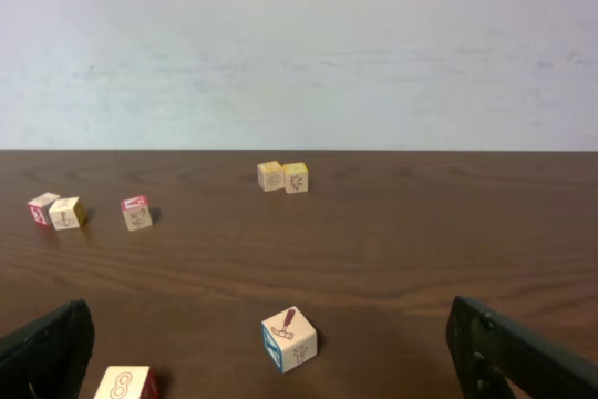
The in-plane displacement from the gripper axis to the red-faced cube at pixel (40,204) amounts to 277 mm to the left and 119 mm down.
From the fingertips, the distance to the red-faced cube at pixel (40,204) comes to 443 mm.
